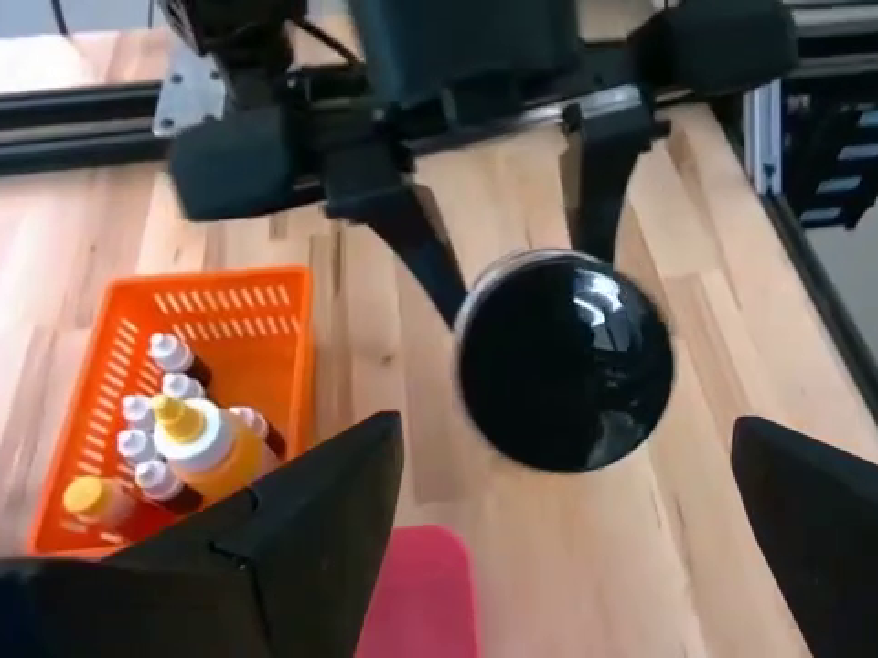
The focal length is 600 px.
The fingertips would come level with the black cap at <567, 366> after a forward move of 11 millimeters.
